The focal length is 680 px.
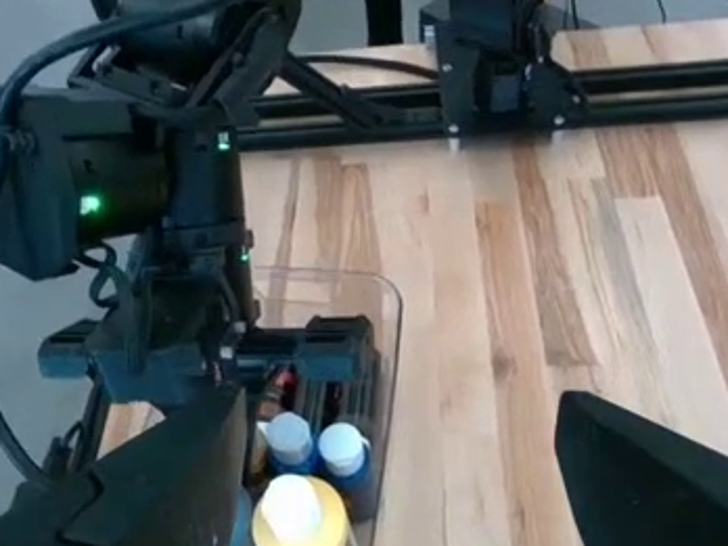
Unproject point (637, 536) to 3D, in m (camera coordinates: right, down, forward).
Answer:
(0.033, 0.032, 0.083)

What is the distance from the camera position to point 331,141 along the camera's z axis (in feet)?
2.456

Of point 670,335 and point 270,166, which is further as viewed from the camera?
point 270,166

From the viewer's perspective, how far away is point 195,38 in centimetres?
30.5

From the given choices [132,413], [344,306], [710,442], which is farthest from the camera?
[344,306]

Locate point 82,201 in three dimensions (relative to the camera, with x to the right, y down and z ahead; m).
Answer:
(-0.116, -0.029, 0.276)

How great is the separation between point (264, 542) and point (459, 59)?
56.0cm

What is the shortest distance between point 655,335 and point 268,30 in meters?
0.404

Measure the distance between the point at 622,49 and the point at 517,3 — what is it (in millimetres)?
226

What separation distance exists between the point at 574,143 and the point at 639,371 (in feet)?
0.898

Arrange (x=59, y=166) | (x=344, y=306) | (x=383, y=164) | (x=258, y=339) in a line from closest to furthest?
(x=59, y=166)
(x=258, y=339)
(x=344, y=306)
(x=383, y=164)

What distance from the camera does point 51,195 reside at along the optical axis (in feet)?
0.882

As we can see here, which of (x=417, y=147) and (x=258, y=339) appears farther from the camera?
(x=417, y=147)

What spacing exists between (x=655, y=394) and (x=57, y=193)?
450 millimetres

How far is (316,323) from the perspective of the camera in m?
0.370

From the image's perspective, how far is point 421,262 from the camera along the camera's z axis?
633 mm

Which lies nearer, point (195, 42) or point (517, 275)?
point (195, 42)

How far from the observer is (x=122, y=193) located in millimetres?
294

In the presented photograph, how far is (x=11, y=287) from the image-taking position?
1778 mm

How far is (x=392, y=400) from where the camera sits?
544mm

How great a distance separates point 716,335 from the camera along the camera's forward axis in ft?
1.819

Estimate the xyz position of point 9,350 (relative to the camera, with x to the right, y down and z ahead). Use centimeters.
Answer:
(-88.2, 19.2, 164.4)

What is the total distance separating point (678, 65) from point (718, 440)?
1.425 ft
